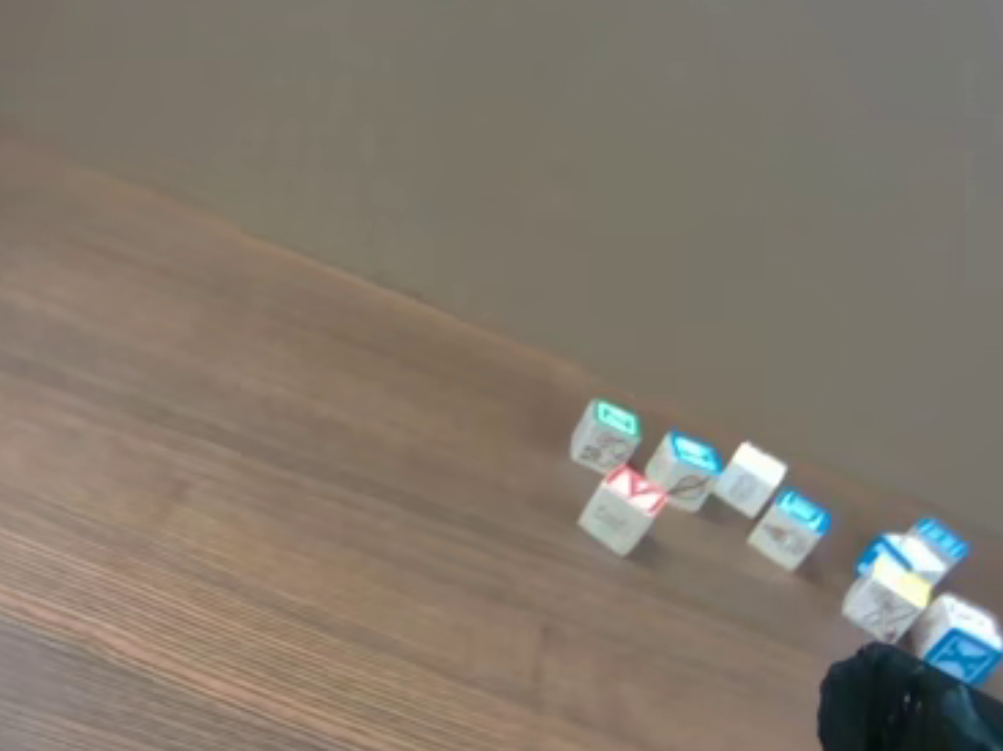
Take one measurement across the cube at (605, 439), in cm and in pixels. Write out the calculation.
Physical span ≈ 4.0 cm
Endpoints: (591, 468), (621, 407)
Apparent span = √((621 - 591)² + (468 - 407)²) = 68 px
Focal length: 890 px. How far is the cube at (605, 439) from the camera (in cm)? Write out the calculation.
Depth = focal length · physical span / apparent span = 890 · 4.0 / 68 = 52.4 cm
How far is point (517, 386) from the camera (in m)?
0.57
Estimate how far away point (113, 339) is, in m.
0.45
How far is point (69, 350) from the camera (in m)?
0.42
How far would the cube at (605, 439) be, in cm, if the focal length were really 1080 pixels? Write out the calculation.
Depth = focal length · physical span / apparent span = 1080 · 4.0 / 68 = 63.5 cm
